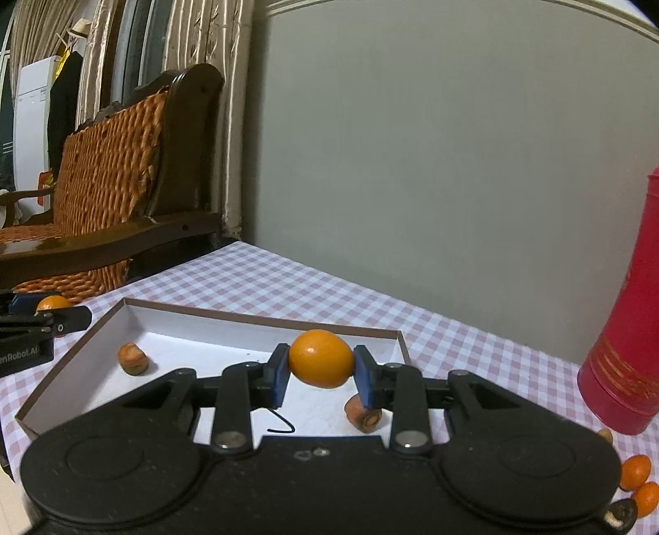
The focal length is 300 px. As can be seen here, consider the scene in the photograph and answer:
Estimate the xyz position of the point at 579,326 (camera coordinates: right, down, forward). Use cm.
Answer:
(38.8, 7.1, 33.7)

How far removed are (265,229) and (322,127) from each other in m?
0.26

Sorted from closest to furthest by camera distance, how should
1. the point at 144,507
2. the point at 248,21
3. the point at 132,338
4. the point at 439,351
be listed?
1. the point at 144,507
2. the point at 132,338
3. the point at 439,351
4. the point at 248,21

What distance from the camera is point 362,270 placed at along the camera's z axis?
0.55m

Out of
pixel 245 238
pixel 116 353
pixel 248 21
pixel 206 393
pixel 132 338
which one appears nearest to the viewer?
pixel 206 393

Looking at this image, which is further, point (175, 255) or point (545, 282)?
point (175, 255)

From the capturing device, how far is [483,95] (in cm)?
33.7

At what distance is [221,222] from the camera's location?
646 mm

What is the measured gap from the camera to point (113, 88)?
1272mm

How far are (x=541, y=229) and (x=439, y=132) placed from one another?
0.676ft

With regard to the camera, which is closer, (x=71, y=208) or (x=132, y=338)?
(x=132, y=338)

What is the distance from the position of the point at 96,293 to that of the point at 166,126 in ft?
1.63

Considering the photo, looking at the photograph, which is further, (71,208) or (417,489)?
(71,208)

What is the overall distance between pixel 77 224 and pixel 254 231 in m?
0.75

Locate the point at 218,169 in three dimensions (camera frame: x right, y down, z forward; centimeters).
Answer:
(-22.7, -24.2, 61.9)

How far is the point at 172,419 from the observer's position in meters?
0.06

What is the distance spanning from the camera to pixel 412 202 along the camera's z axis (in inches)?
18.05

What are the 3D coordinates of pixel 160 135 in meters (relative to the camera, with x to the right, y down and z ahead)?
(-0.331, -0.295, 0.517)

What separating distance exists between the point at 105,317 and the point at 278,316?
0.22 metres

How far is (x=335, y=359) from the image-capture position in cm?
12.9

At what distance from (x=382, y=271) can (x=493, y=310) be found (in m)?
0.20

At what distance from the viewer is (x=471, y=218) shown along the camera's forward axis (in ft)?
1.34

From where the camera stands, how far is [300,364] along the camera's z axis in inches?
5.07
